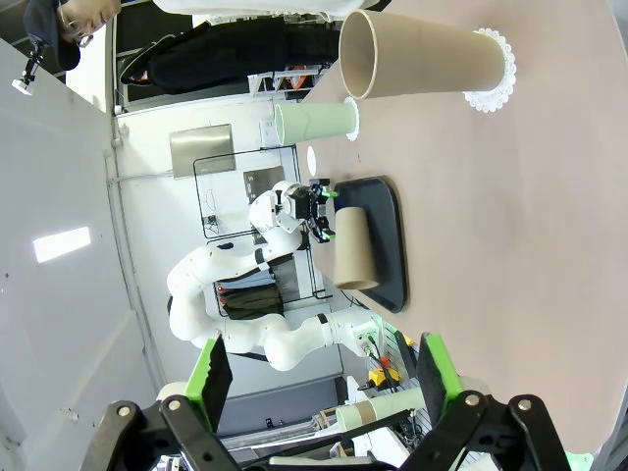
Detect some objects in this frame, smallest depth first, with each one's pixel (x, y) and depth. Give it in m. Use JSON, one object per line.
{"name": "beige cup", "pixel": [382, 54], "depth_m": 0.255}
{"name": "white lace doily", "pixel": [493, 100], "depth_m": 0.336}
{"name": "light green cup", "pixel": [294, 123], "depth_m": 0.668}
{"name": "black tray", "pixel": [374, 195], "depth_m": 0.692}
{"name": "beige cup", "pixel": [354, 264], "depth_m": 0.696}
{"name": "light green cup", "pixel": [349, 416], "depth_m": 0.886}
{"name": "white round coaster", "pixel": [310, 154], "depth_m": 1.125}
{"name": "dark folded clothing", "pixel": [254, 296], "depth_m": 4.313}

